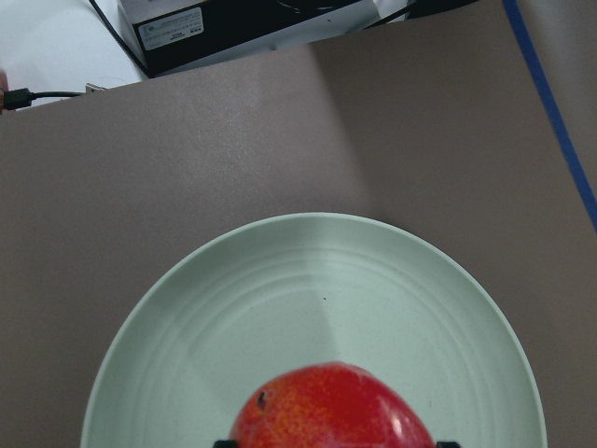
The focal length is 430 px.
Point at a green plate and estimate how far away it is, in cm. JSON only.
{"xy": [233, 308], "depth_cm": 24.3}
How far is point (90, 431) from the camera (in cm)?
20.3
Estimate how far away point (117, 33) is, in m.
0.378
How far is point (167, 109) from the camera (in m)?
0.270
